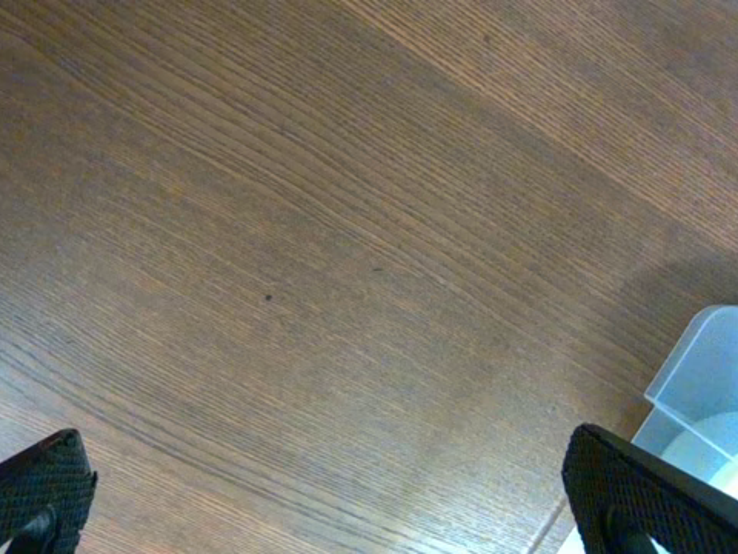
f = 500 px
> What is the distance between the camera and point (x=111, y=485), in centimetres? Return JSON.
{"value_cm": 28.5}
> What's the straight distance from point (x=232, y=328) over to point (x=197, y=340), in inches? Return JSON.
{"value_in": 0.8}
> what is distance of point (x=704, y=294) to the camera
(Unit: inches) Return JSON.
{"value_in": 12.4}
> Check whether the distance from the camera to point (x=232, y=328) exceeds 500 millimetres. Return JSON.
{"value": false}
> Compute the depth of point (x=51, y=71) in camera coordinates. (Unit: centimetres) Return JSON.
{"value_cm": 24.9}
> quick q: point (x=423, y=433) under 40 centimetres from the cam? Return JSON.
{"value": true}
